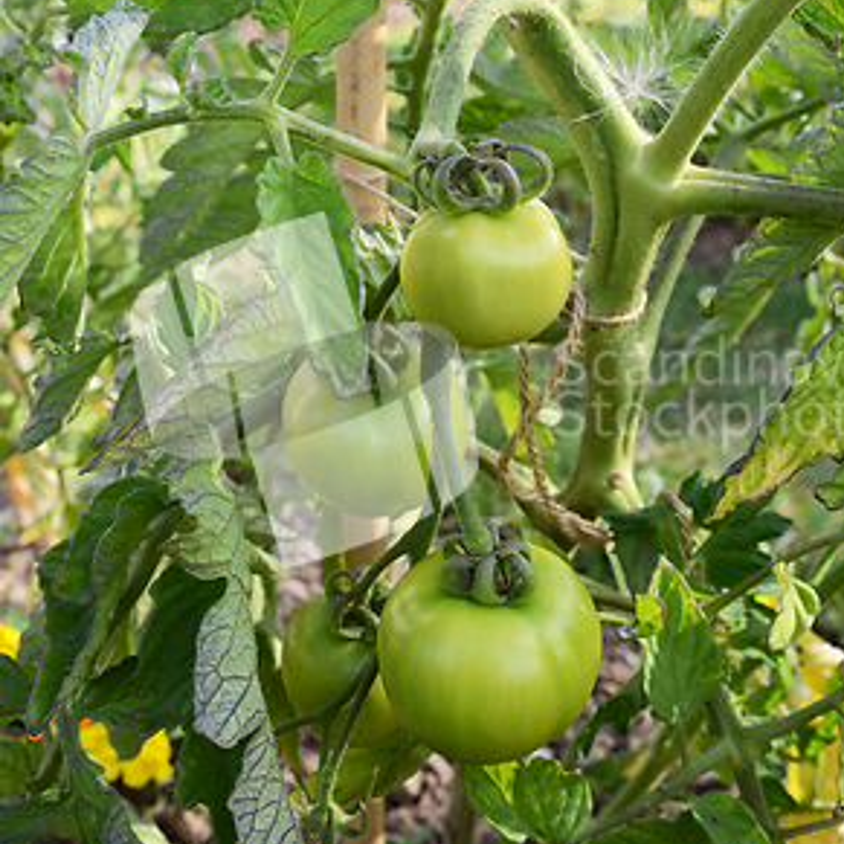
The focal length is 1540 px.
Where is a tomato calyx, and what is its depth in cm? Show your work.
Position in the image: (482, 178)
Edge pixels: (416, 187), (552, 169)
Size in pixels = √((552 − 416)² + (187 − 169)²) = 137 px
Real size ≈ 3.4 cm
Depth = focal length × real size ÷ size in pixels = 1540 × 3.4 ÷ 137 = 38.2 cm
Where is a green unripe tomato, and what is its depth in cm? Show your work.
Position in the image: (488, 662)
Edge pixels: (381, 674), (598, 648)
Size in pixels = √((598 − 381)² + (674 − 648)²) = 219 px
Real size ≈ 5.7 cm
Depth = focal length × real size ÷ size in pixels = 1540 × 5.7 ÷ 219 = 40.1 cm
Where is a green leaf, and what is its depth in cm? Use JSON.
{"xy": [216, 796], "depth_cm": 46.3}
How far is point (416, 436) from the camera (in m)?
0.44
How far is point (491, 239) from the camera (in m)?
0.37
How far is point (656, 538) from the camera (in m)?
0.52
